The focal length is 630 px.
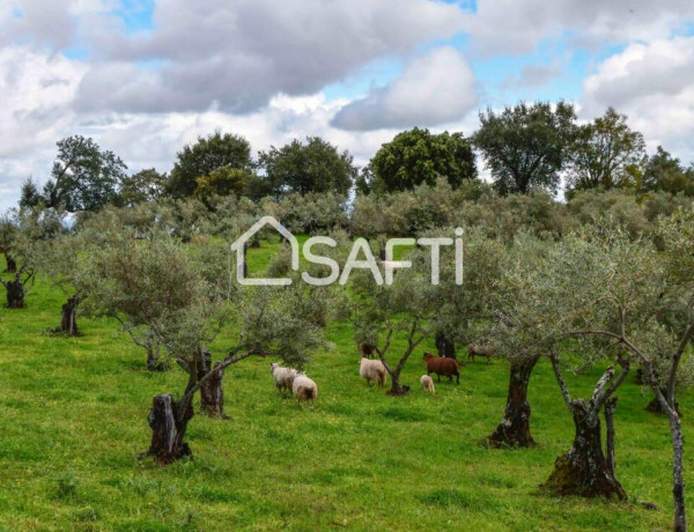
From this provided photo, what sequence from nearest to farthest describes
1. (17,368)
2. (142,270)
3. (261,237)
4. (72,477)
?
(72,477) → (142,270) → (17,368) → (261,237)

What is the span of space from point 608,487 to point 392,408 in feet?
44.3

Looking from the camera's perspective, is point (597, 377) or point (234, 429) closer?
point (234, 429)

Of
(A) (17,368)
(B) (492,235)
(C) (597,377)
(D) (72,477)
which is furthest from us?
(B) (492,235)

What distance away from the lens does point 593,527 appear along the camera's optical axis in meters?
18.1

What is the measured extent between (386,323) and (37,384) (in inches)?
758

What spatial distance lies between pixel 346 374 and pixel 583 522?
24156 millimetres

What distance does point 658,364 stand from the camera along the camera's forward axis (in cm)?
2223

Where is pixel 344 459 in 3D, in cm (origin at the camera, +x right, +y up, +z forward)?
(-11, -745, 2408)

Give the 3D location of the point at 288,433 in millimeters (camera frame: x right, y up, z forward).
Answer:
(-2510, -7183, 26906)

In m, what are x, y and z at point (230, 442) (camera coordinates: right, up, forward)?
(-4.62, -7.01, 24.88)

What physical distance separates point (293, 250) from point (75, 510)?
34.2 metres

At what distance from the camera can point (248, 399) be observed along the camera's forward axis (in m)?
32.9

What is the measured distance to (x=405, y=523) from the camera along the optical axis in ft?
57.4

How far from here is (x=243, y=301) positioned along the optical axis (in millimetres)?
22062

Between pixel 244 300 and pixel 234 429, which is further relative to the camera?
pixel 234 429

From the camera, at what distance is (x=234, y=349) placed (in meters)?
22.3

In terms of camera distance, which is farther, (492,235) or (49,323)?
(492,235)

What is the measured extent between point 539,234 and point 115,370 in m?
46.3

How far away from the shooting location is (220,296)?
2402 cm

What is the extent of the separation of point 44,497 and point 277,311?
8548 mm

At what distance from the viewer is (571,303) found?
16953 mm

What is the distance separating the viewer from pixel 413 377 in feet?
139
